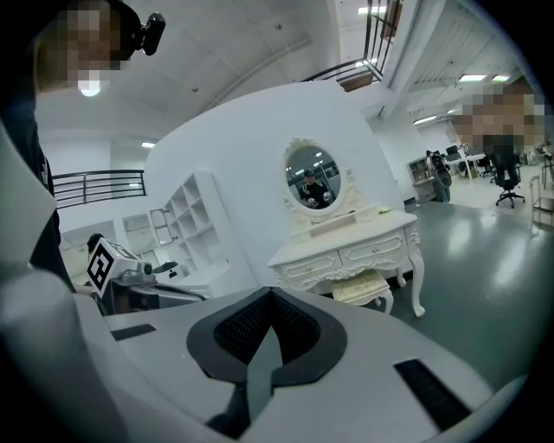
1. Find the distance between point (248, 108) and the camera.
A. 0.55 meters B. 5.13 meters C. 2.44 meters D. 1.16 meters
D. 1.16 meters
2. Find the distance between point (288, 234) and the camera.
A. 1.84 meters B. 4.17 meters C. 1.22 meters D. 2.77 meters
C. 1.22 meters
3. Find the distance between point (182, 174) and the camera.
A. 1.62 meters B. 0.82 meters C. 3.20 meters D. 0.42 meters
A. 1.62 meters
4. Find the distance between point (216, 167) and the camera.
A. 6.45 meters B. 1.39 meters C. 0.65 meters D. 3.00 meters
B. 1.39 meters
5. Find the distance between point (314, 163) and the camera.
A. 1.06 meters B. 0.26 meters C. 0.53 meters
A. 1.06 meters
